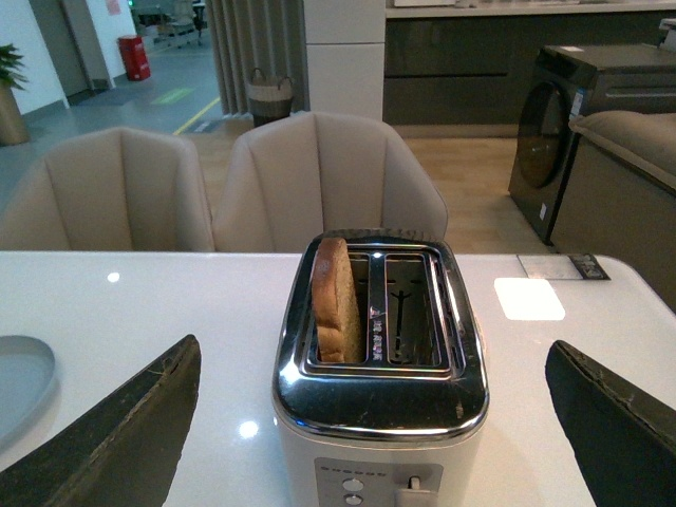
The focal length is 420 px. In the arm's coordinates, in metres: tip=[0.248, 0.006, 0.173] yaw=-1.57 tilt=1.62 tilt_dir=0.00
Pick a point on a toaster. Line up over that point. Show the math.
Toaster: pixel (380, 360)
Spot straight below the gripper: below the image
Gap right in the image ≈ 0.018 m
Gap up in the image ≈ 0.156 m
Image right, in the arm's axes = (cos(yaw), sin(yaw)) = (cos(-1.57), sin(-1.57)) = (0.001, -1.000)
Image up, in the arm's axes = (-sin(yaw), cos(yaw)) = (1.000, 0.001)
Move = gap right × image right + gap up × image up = 0.018 × (0.001, -1.000) + 0.156 × (1.000, 0.001) = (0.156, -0.018) m
Goal = tip + move = (0.248, 0.006) + (0.156, -0.018) = (0.404, -0.012) m
Distance to move = √(0.156² + (-0.018)²) = 0.157 m
Lined up before moving (within 0.02 m)? 0.157 ≥ 0.02, so no
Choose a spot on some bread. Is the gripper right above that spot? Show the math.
Bread: pixel (336, 301)
Spot straight below the gripper: below the image
Gap right in the image ≈ -0.012 m
Gap up in the image ≈ 0.182 m
Image right, in the arm's axes = (cos(yaw), sin(yaw)) = (cos(-1.57), sin(-1.57)) = (0.001, -1.000)
Image up, in the arm's axes = (-sin(yaw), cos(yaw)) = (1.000, 0.001)
Move = gap right × image right + gap up × image up = -0.012 × (0.001, -1.000) + 0.182 × (1.000, 0.001) = (0.182, 0.012) m
Goal = tip + move = (0.248, 0.006) + (0.182, 0.012) = (0.430, 0.018) m
Distance to move = √(0.182² + 0.012²) = 0.182 m
Lined up (within 0.02 m)? 0.182 ≥ 0.02, so no
